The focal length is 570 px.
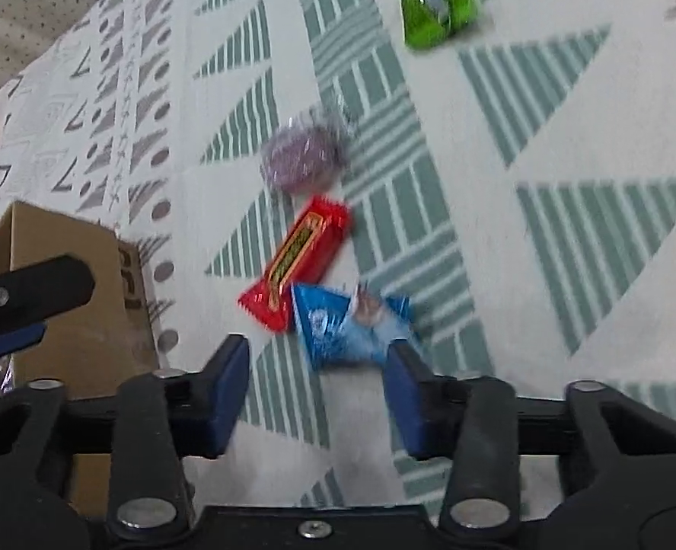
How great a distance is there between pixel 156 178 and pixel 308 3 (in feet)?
0.531

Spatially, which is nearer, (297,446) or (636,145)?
(636,145)

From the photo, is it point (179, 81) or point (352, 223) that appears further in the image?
point (179, 81)

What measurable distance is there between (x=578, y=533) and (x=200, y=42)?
0.440 metres

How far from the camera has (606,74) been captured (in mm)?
211

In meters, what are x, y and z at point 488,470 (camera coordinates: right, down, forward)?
(0.020, 0.026, 0.069)

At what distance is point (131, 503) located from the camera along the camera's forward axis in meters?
0.060

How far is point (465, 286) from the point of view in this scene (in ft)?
0.744

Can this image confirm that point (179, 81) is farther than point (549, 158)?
Yes

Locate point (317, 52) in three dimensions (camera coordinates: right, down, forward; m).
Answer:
(-0.012, -0.135, 0.327)

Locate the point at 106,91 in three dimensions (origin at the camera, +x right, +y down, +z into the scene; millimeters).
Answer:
(-234, -182, 517)

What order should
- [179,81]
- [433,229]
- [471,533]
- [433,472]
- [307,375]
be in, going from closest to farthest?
1. [471,533]
2. [433,472]
3. [433,229]
4. [307,375]
5. [179,81]

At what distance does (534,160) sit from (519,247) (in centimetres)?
3.8

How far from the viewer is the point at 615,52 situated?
0.688 feet

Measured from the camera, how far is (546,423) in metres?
0.089

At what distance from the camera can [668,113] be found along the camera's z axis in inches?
7.47

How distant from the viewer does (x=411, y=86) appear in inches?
10.76

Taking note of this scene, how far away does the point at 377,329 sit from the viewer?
222mm

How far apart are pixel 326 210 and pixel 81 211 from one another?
28.5 centimetres

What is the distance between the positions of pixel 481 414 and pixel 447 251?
0.510 ft

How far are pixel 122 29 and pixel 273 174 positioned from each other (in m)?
0.376

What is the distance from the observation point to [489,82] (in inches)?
9.68

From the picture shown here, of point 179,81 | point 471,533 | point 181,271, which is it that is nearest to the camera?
point 471,533
